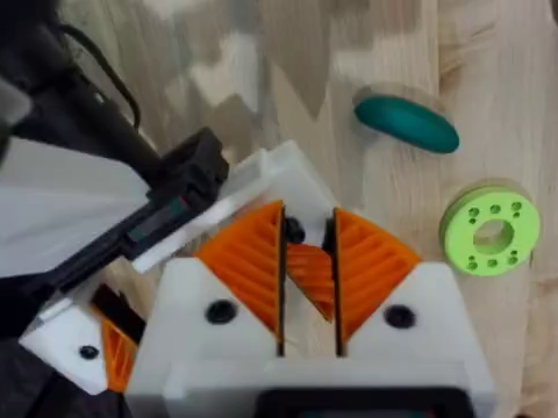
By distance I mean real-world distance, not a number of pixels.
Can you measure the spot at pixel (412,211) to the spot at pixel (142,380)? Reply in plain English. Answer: I'd say 32.0 cm.
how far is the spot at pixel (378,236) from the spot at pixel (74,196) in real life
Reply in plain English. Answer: About 11.3 cm apart.
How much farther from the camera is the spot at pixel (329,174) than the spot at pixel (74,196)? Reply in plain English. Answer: by 23.3 cm
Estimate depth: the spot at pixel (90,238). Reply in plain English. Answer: 17.8 cm, roughly.
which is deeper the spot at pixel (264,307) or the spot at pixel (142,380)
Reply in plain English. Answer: I think the spot at pixel (264,307).
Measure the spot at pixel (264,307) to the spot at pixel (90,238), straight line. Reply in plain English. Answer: Looks like 8.2 cm.
